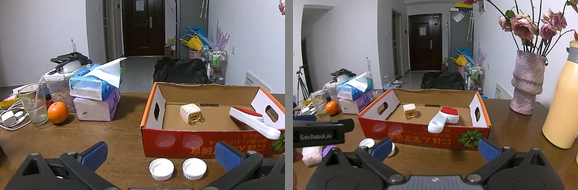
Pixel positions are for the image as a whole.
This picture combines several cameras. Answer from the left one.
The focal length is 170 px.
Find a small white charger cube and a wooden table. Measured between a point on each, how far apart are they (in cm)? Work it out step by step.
Small white charger cube: at (190, 113), depth ≈ 39.9 cm
Wooden table: at (117, 138), depth ≈ 36.7 cm
Offset across the image ≈ 17.7 cm
Depth offset = 39.9 - 36.7 = 3.2 cm
Straight-line distance = sqrt(offset across the image^2 + depth offset^2) = sqrt(17.7^2 + 3.2^2) = 18.0 cm
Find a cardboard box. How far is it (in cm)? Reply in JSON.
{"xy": [181, 141], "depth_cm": 28.5}
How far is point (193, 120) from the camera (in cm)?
41.3
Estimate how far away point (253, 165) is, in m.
0.078
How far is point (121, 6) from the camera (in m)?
3.979
